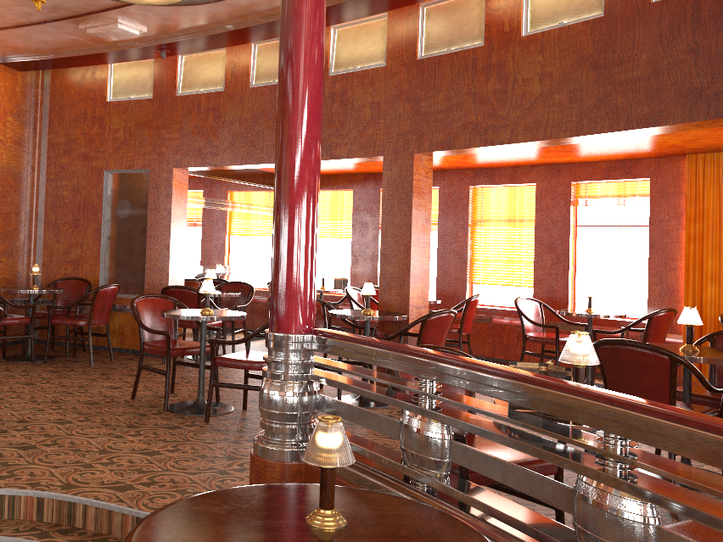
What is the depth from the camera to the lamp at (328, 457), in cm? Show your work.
Edge pixels: (328, 414), (328, 533)
Real span across the line of sight: about 28.7 cm
Apparent span = 533 - 414 = 119 px
Focal length: about 750 px
Distance from the camera = focal length * real span / apparent span = 750 * 28.7 / 119 = 180.9 cm
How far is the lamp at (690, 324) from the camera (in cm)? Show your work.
Edge pixels: (687, 306), (692, 355)
Real span across the line of sight: about 28.3 cm
Apparent span = sqrt((692 - 687)^2 + (355 - 306)^2) = 49 px
Distance from the camera = focal length * real span / apparent span = 750 * 28.3 / 49 = 433.2 cm
